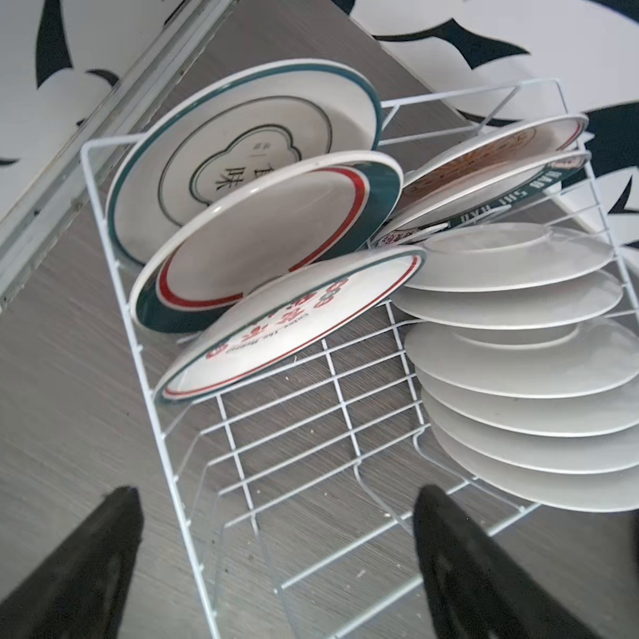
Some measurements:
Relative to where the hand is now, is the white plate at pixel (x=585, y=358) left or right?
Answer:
Right
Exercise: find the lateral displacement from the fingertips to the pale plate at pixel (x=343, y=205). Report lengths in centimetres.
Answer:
5.3 centimetres right
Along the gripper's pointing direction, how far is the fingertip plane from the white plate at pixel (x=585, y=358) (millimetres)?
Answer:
Roughly 158 millimetres
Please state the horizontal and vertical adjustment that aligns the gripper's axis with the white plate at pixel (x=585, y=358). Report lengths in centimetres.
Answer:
23.4 centimetres right; 6.3 centimetres down
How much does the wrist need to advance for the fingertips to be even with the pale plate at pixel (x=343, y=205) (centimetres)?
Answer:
Roughly 19.7 centimetres
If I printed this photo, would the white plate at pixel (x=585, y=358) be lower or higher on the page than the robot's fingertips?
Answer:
Higher
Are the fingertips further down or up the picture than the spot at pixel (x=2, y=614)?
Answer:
Up
